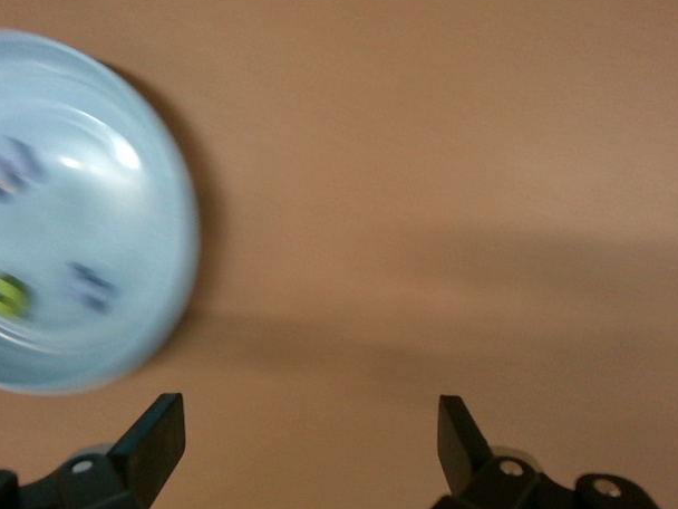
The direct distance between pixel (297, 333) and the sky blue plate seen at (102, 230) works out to 0.133 m.
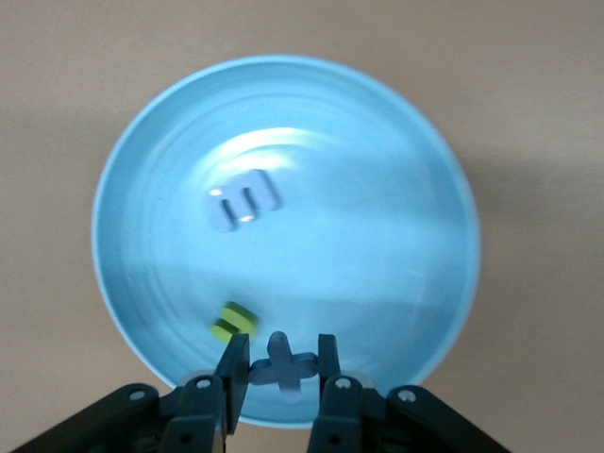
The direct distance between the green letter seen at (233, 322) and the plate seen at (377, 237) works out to 0.097 m.
